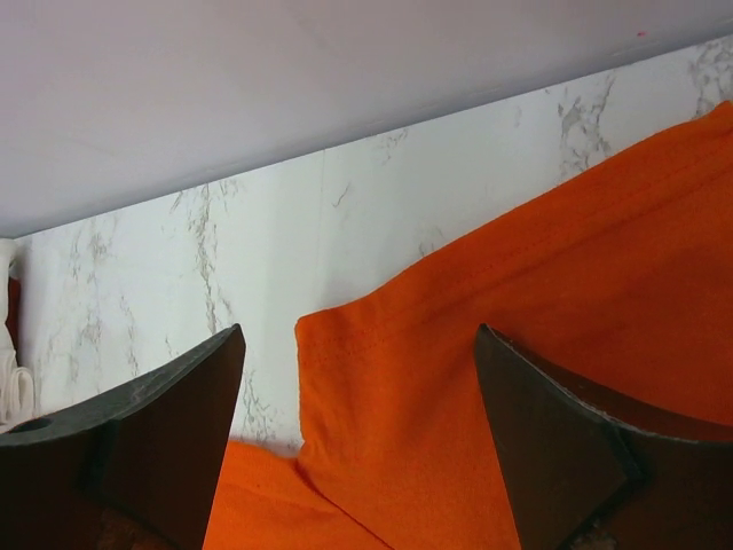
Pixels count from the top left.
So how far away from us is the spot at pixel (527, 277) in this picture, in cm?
14.3 cm.
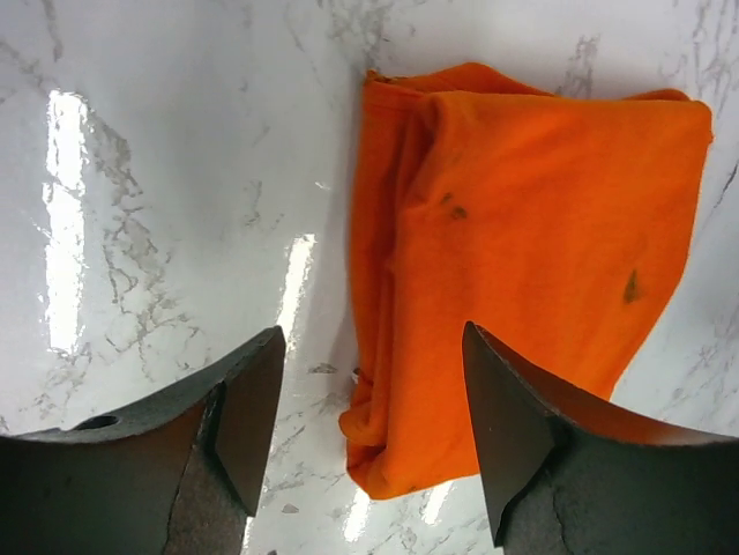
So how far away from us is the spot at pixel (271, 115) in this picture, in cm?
16.0 cm.
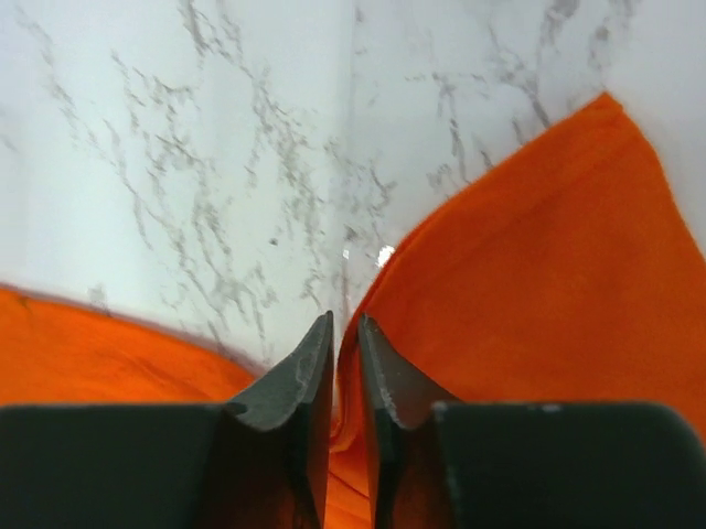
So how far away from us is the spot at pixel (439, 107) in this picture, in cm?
15.3 cm.
